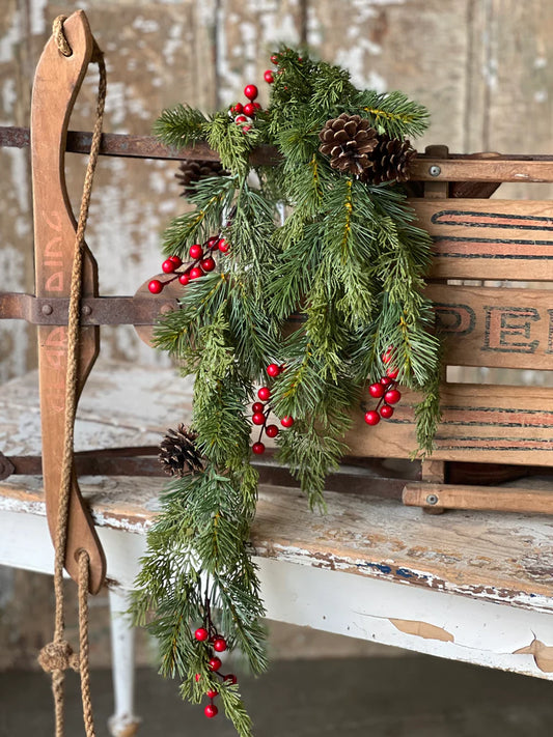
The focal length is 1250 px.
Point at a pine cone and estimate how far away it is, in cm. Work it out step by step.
Position in the image: (349, 143)
Opposite edges: (337, 117), (362, 173)
Apparent span = sqrt((362 - 337)**2 + (173 - 117)**2) = 61 px
True span ~ 5.1 cm
Depth = focal length * true span / apparent span = 1250 * 5.1 / 61 = 104.5 cm
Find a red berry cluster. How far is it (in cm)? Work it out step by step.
Position in the image: (213, 660)
Opposite edges: (208, 600), (216, 715)
Apparent span = sqrt((216 - 208)**2 + (715 - 600)**2) = 115 px
True span ~ 10.1 cm
Depth = focal length * true span / apparent span = 1250 * 10.1 / 115 = 109.8 cm
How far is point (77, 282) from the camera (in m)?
1.122
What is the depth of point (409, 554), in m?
1.117
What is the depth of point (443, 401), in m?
1.155
